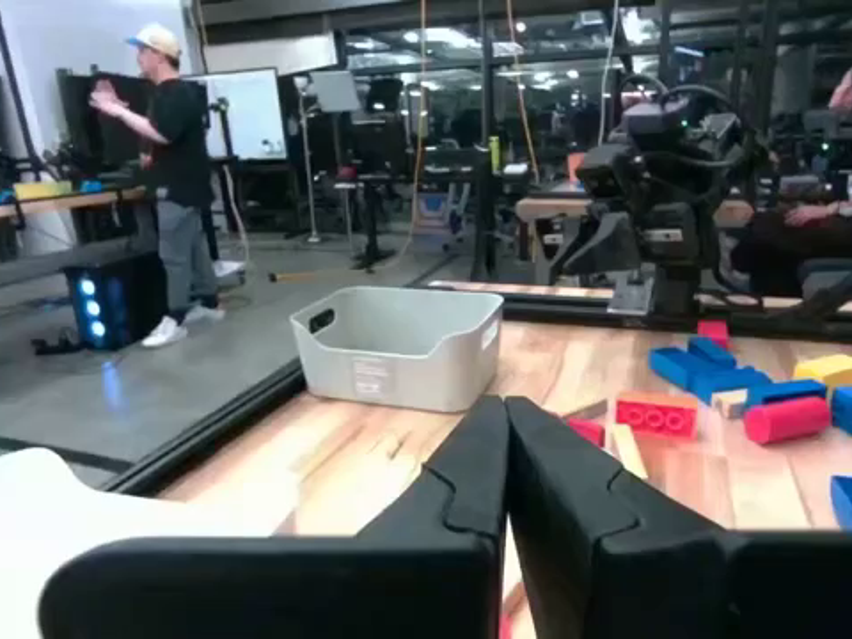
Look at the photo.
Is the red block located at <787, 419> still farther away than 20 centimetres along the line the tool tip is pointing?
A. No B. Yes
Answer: B
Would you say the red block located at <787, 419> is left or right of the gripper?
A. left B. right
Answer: B
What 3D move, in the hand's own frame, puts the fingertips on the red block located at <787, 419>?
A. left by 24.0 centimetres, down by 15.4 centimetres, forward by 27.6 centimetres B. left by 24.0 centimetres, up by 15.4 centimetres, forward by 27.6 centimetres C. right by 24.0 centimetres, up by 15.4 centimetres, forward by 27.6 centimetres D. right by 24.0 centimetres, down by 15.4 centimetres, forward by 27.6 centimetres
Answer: D
